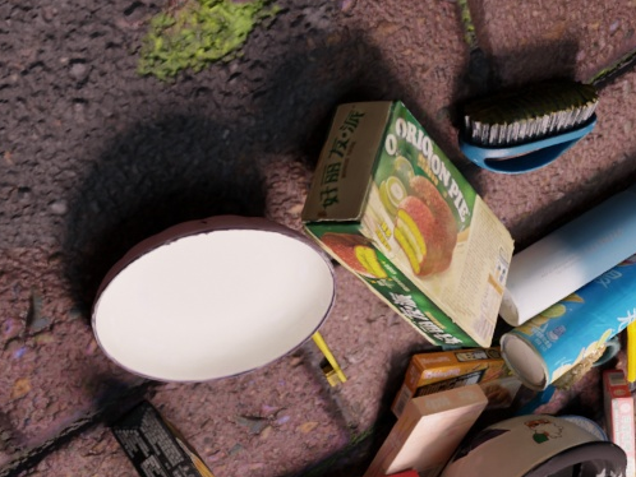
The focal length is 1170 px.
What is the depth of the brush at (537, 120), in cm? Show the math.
Edge pixels: (458, 139), (597, 107)
Physical size parallel to the image plane ~ 12.6 cm
Size in pixels = sqrt((597 - 458)**2 + (139 - 107)**2) = 143 px
Depth = focal length * physical size / size in pixels = 1170 * 12.6 / 143 = 103.1 cm
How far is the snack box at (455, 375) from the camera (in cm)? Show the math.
Edge pixels: (395, 396), (520, 386)
Physical size parallel to the image plane ~ 13.2 cm
Size in pixels = sqrt((520 - 395)**2 + (396 - 386)**2) = 125 px
Depth = focal length * physical size / size in pixels = 1170 * 13.2 / 125 = 123.6 cm
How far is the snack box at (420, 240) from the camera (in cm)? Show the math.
Edge pixels: (326, 141), (498, 315)
Physical size parallel to the image plane ~ 20.8 cm
Size in pixels = sqrt((498 - 326)**2 + (315 - 141)**2) = 245 px
Depth = focal length * physical size / size in pixels = 1170 * 20.8 / 245 = 99.3 cm
